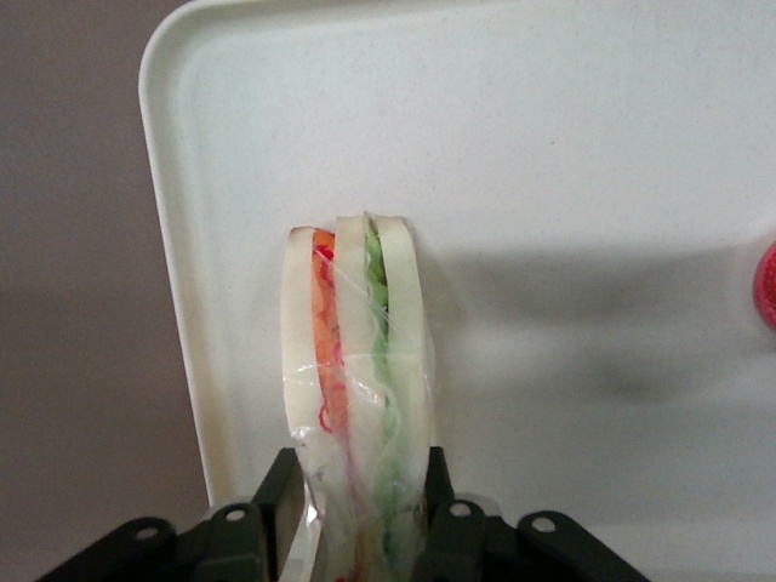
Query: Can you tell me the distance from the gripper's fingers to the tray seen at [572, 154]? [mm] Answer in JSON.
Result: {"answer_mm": 131}
